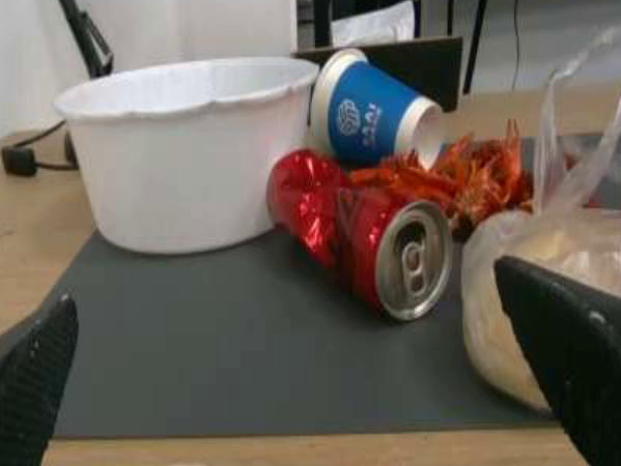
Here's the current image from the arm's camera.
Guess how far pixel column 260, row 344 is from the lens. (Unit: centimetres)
28.3 cm.
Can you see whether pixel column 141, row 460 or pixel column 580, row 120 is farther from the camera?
Pixel column 580, row 120.
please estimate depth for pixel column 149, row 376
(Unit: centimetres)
25.9 cm.
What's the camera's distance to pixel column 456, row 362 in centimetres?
26.6 cm.
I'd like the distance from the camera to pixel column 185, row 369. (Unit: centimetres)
26.4 cm.
